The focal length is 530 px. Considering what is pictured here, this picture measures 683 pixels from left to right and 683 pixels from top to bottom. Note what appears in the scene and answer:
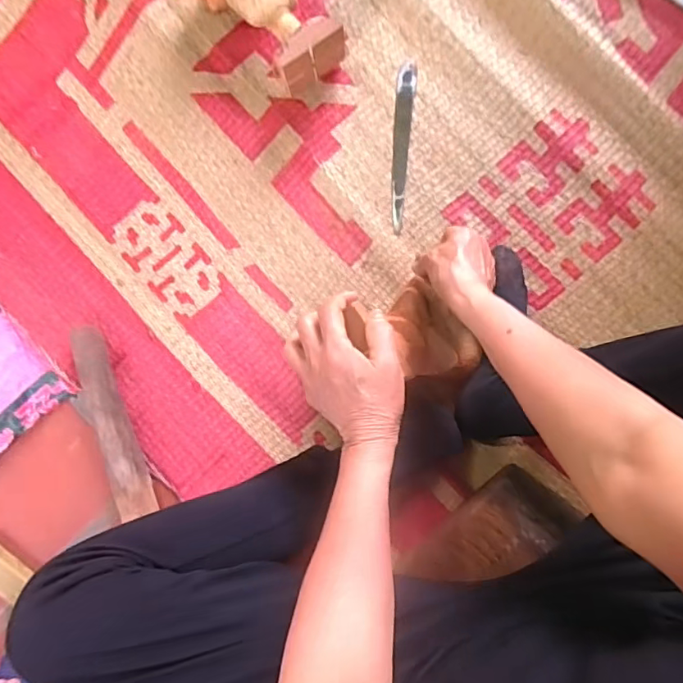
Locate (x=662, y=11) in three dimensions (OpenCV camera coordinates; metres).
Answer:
(0.359, -0.364, 0.582)

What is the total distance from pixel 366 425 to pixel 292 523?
14.8 centimetres

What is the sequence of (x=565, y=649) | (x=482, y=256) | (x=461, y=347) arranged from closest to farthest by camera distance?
(x=565, y=649) → (x=482, y=256) → (x=461, y=347)

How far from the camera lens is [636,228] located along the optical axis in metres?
0.583

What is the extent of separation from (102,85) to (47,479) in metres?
0.484

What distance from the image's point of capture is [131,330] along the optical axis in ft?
2.231

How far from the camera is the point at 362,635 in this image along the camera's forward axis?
346 millimetres

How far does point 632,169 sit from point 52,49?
695 millimetres

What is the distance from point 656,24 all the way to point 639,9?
2.5 centimetres

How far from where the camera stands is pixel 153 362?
0.678 metres

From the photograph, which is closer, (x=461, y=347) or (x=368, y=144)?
(x=461, y=347)

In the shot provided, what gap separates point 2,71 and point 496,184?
0.598 meters

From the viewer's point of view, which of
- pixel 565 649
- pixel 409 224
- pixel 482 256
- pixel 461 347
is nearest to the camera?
pixel 565 649

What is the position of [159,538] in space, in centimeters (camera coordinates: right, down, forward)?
(-15.6, 17.4, 46.6)

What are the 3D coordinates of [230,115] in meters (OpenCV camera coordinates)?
(-0.125, -0.263, 0.668)

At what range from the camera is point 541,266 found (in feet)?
1.986

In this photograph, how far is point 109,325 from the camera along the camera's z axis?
684 millimetres

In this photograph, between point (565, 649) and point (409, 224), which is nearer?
point (565, 649)

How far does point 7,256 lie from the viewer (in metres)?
0.695

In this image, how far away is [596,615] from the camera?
32.8 cm

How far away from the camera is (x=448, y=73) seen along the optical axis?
2.058ft

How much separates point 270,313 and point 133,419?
21.5 cm
